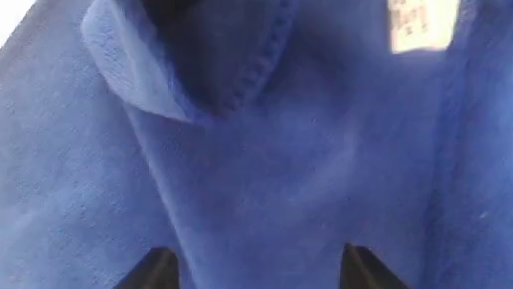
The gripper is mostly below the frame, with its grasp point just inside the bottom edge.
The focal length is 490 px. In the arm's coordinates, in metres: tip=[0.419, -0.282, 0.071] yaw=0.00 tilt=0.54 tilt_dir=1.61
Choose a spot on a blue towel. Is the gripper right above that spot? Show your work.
Blue towel: at (251, 134)
Spot straight below the gripper: (260, 272)
Offset right in the picture: about -0.003 m
Offset up in the picture: about 0.046 m
Picture right, in the arm's axes = (cos(yaw), sin(yaw)) = (cos(0.00), sin(0.00)) = (1.000, 0.000)
Picture up, in the arm's axes = (-sin(yaw), cos(yaw)) = (0.000, 1.000)
Move = offset right * picture right + offset up * picture up = -0.003 * (1.000, 0.000) + 0.046 * (0.000, 1.000) = (-0.003, 0.046) m
Goal = tip + move = (0.419, -0.282) + (-0.003, 0.046) = (0.416, -0.236) m
Distance to move = sqrt((-0.003)^2 + 0.046^2) = 0.046 m
Lined up (within 0.02 m)? 0.046 >= 0.02, so no
